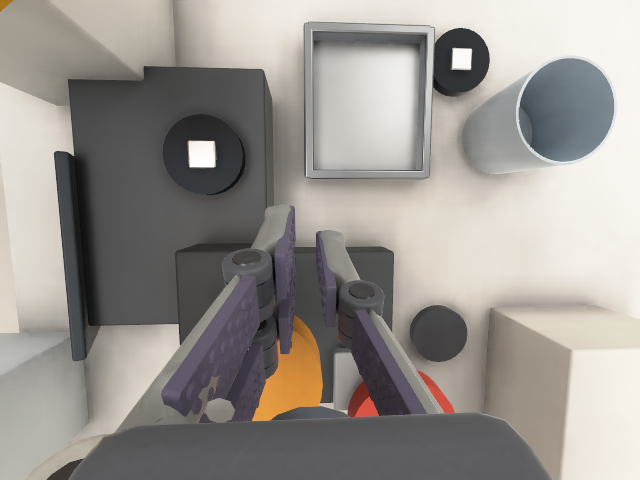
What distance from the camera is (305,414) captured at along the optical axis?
2.4 centimetres

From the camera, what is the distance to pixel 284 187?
265 mm

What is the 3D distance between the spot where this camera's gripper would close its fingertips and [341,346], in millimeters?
140

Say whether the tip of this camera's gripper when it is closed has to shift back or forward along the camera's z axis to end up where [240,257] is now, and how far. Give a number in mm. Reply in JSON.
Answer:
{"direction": "back", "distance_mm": 42}

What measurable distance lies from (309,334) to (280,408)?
0.037m

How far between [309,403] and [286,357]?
0.026m

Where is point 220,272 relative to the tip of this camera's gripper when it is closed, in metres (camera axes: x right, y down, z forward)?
(-0.053, 0.008, 0.044)

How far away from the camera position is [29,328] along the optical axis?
265mm

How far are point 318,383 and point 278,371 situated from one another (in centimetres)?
2.0

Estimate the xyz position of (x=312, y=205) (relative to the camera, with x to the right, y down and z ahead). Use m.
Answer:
(-0.007, -0.031, 0.268)

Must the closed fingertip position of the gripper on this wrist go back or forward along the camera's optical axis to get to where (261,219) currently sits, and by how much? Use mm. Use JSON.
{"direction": "forward", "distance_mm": 80}

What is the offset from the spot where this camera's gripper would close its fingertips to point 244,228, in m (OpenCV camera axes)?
(-0.048, -0.019, 0.080)

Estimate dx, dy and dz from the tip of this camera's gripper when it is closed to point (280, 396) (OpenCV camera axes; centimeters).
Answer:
(-1.3, 6.4, 1.0)

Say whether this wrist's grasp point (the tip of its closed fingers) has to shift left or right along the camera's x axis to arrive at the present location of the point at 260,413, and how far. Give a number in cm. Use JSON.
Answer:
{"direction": "left", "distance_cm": 2.2}

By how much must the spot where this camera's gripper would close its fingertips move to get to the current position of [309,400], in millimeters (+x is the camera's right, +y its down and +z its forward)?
(1, 67, 11)

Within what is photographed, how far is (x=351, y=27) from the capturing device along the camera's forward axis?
23.3 cm

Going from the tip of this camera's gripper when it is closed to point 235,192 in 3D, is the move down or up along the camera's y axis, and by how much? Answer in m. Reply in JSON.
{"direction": "up", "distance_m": 0.045}

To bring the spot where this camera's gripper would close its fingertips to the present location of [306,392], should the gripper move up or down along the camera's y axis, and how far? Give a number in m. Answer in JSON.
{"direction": "down", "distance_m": 0.062}

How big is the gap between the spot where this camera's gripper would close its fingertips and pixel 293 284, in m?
0.012

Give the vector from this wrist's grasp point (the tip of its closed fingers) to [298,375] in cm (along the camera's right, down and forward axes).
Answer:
(-0.4, 5.4, 0.9)
